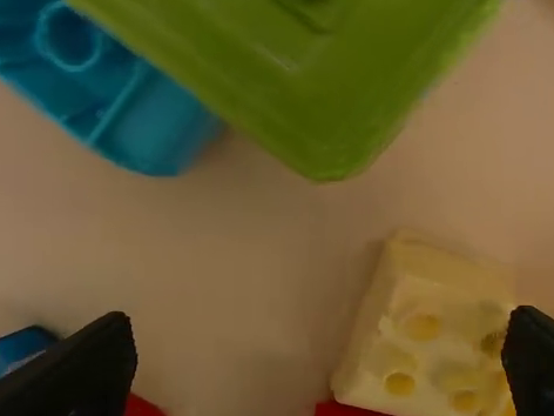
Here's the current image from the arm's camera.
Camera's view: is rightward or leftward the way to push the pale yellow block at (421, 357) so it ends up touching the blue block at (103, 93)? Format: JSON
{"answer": "leftward"}
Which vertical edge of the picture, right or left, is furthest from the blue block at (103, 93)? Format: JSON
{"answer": "right"}
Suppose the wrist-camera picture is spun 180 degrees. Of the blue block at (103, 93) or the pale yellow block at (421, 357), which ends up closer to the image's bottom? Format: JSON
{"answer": "the blue block"}
